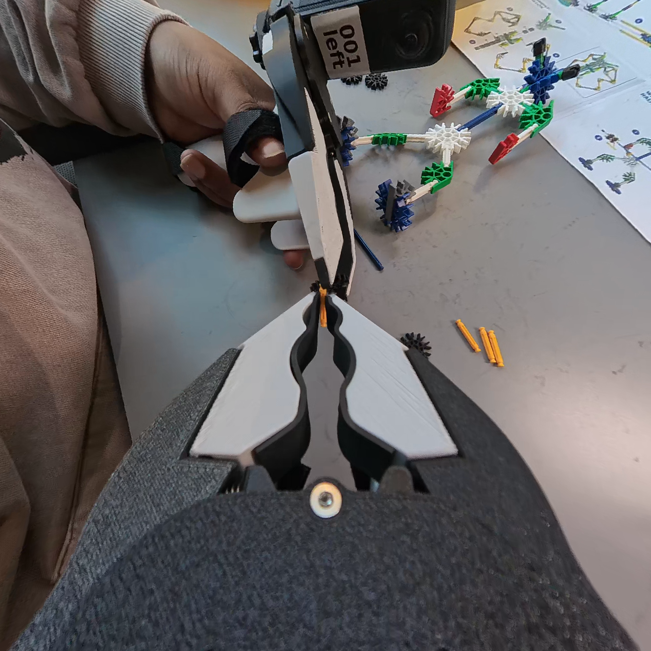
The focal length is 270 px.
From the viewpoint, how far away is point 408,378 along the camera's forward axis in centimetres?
8.5

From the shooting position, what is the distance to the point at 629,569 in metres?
0.152

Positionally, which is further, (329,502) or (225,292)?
(225,292)

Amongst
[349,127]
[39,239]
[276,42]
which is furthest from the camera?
[349,127]

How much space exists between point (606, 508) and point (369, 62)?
0.314 metres

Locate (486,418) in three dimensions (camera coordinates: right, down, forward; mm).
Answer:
(43, 25, 72)

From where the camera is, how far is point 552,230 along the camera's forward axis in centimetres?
22.3

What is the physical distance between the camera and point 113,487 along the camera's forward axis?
5.7 cm

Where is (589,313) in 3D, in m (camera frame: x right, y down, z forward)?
(0.193, -0.009, 0.200)

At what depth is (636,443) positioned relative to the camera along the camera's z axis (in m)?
0.172

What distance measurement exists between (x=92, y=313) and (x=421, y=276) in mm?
237

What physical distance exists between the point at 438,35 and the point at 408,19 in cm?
2.0

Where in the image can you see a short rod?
[322, 307]

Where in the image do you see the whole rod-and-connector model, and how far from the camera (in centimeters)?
(481, 119), 24.4 centimeters

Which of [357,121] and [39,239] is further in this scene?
[357,121]

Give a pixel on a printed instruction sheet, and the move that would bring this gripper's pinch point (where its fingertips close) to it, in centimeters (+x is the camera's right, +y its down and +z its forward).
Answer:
(598, 116), offset (26.4, -18.8, 11.1)

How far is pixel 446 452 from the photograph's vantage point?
64 millimetres

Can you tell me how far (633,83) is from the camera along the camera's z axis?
0.908ft

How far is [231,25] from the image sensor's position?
12.24 inches

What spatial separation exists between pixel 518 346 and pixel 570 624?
0.613 feet
